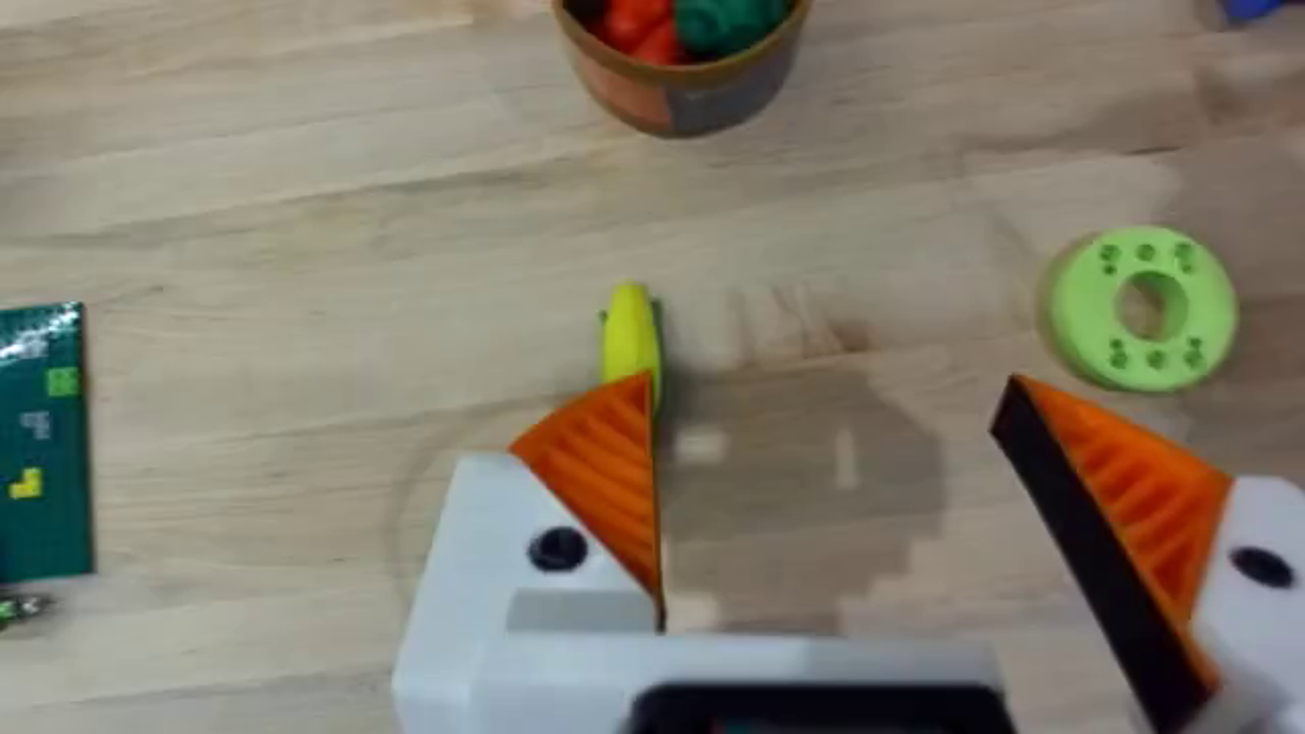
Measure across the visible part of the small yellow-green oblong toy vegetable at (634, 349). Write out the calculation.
Real span ≈ 3.2 cm
Edges: (602, 349), (661, 349)
Span in the image = 661 - 602 = 59 px
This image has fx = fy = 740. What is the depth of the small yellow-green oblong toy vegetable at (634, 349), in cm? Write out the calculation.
Distance = focal length · real span / span in the image = 740 · 3.2 / 59 = 40.1 cm
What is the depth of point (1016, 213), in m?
0.42
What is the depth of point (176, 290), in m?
0.45
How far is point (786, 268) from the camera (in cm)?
42.8
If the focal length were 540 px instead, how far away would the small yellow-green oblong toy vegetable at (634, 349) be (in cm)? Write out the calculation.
Distance = focal length · real span / span in the image = 540 · 3.2 / 59 = 29.3 cm
